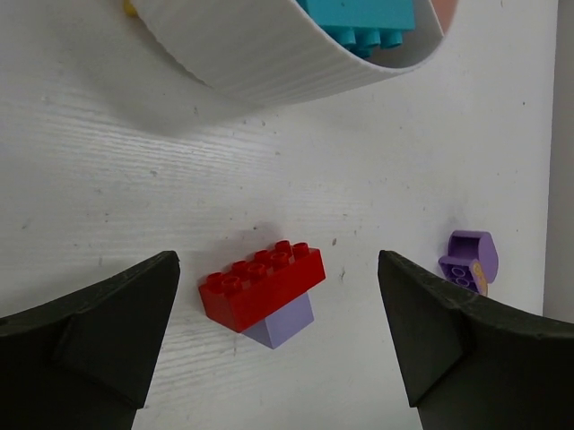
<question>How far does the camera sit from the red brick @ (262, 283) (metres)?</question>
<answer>0.176 metres</answer>
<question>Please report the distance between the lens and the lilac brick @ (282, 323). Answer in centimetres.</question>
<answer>18.6 centimetres</answer>
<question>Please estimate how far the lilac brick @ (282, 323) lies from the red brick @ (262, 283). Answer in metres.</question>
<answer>0.027 metres</answer>
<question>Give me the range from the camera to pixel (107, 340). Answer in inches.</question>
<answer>3.6 inches</answer>
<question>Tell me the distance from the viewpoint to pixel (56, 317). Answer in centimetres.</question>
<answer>7.9 centimetres</answer>
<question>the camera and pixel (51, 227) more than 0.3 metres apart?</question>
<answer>no</answer>
